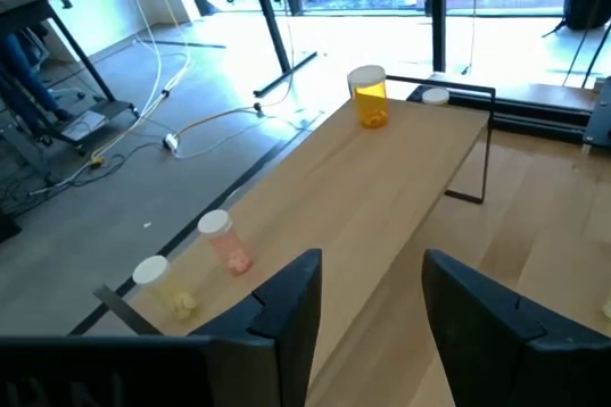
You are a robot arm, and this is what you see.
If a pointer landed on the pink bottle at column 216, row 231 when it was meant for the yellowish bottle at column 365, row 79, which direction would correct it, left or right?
Right.
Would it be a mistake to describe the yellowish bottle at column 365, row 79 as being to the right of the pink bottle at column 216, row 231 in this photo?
No.
